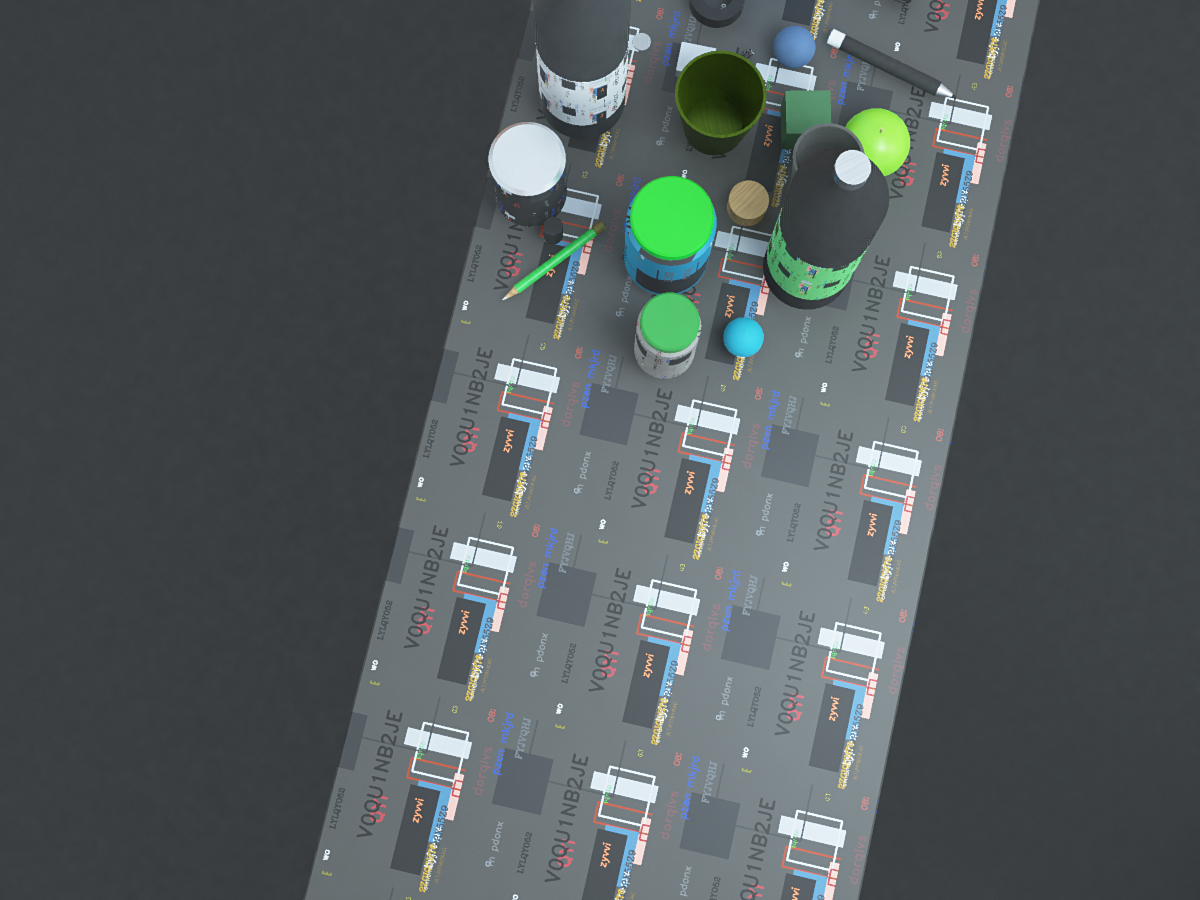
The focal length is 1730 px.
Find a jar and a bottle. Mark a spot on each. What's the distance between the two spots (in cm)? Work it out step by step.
Jar: at (669, 235), depth ≈ 161.5 cm
Bottle: at (825, 227), depth ≈ 150.3 cm
Difference in the image plane ≈ 13.1 cm
Depth difference = 161.5 − 150.3 = 11.2 cm
Total distance = √(difference in the image plane² + depth difference²) = √(13.1² + 11.2²) = 17.2 cm
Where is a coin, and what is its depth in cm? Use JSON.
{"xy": [641, 41], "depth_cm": 178.9}
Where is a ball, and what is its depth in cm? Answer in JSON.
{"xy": [743, 337], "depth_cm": 170.0}
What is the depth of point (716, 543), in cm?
170.5
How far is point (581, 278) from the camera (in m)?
1.749
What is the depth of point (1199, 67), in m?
2.697
